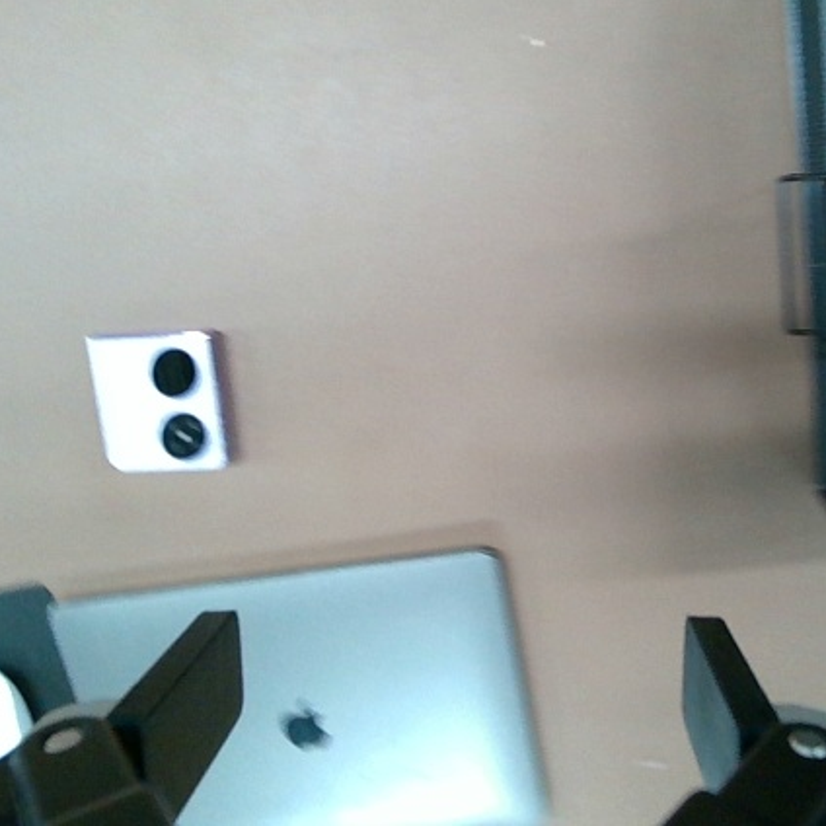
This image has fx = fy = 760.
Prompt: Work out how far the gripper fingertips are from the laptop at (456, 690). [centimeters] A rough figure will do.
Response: 37 centimeters.

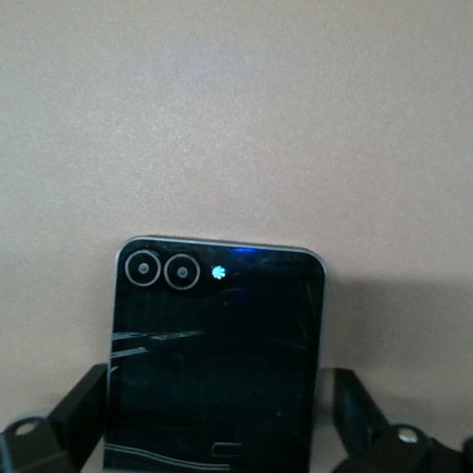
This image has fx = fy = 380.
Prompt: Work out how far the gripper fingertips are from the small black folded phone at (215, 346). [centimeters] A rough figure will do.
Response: 4 centimeters.

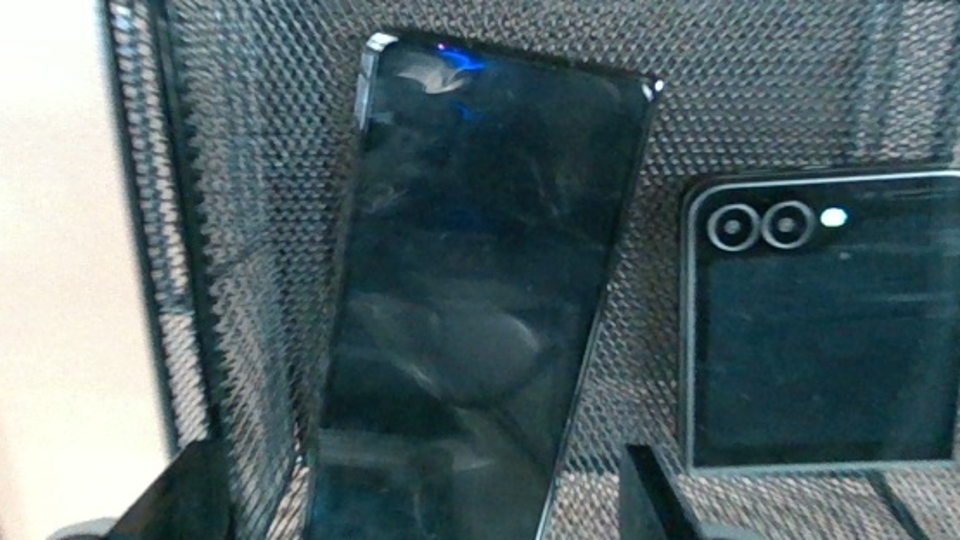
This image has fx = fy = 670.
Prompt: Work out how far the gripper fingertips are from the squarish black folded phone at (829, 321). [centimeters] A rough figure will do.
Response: 11 centimeters.

